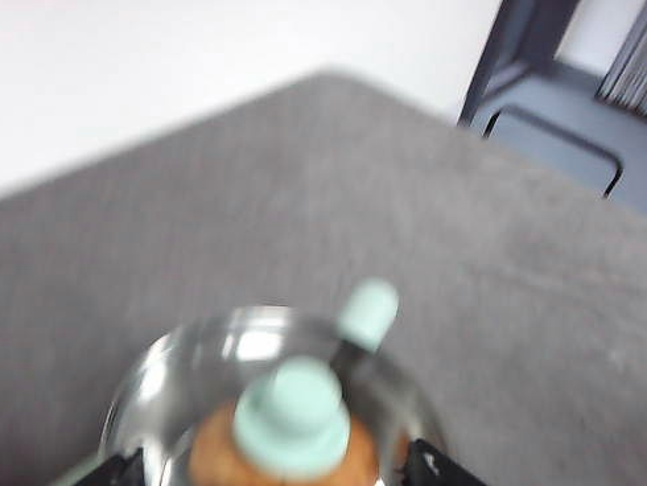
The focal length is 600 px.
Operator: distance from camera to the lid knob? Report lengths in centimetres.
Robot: 23.0 cm
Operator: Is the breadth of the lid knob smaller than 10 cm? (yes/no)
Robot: Yes
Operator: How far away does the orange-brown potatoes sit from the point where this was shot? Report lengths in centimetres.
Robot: 25.3 cm
